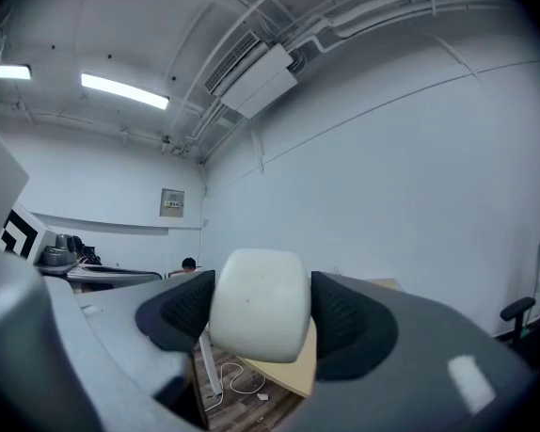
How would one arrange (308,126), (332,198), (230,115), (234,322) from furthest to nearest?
(230,115) > (308,126) > (332,198) > (234,322)

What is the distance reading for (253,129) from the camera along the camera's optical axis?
172.0cm

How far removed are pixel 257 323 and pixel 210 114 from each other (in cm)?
236.3

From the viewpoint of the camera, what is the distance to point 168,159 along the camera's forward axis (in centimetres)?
227.1

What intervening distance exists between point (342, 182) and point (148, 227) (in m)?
2.86

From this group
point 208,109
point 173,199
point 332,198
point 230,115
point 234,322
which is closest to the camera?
point 234,322

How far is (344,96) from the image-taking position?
1.01 metres

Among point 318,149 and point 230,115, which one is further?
point 230,115

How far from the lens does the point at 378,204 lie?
87.5 cm

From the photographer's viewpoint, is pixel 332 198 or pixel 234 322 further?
pixel 332 198

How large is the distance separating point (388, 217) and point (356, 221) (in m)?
0.23

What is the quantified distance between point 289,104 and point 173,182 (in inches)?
93.19

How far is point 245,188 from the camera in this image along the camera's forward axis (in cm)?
188.5

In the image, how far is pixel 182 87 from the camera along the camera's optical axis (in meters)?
1.22

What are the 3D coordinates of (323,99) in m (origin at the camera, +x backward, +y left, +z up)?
(-1.168, -0.568, 1.209)

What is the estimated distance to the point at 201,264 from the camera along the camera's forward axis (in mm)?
2598

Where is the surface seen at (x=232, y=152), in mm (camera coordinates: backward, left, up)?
(-2163, 613, 1053)

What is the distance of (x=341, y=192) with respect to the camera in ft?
3.49

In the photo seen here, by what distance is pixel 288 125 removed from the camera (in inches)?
57.77

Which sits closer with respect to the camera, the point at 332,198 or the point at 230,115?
the point at 332,198

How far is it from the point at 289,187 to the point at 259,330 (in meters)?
1.39

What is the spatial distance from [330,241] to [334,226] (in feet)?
0.41

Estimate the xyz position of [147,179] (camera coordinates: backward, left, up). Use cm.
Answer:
(-197.0, 215.6, 61.4)
